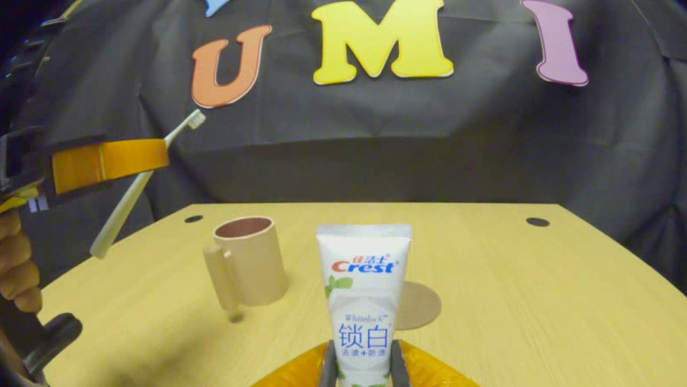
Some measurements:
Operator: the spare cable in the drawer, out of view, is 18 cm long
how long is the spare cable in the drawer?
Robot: 18 cm
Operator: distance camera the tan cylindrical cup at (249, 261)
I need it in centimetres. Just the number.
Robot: 29.5
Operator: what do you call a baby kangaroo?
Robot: a joey
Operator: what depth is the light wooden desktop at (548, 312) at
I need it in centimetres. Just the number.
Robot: 22.5
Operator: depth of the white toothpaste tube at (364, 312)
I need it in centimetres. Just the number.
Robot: 10.3
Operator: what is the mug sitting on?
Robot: the mug is sitting on the wooden desk.
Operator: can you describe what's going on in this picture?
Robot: a gripper is holding a tube of crest toothpaste over a light wooden desk, with a tan mug and a flat round disc on it. another gripper on the left is holding a toothbrush. big colourful letters hang on a black cloth at the back.
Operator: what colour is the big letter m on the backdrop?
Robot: yellow
